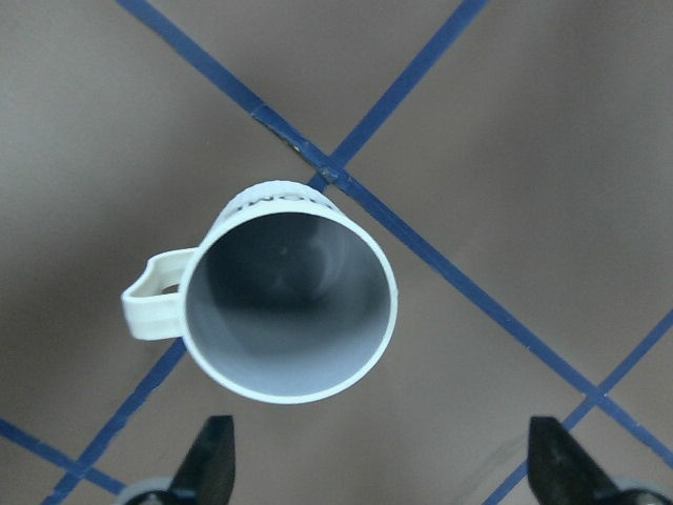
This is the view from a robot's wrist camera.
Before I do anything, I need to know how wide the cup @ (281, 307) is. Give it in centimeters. 8.3
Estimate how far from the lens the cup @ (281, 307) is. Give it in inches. 11.1
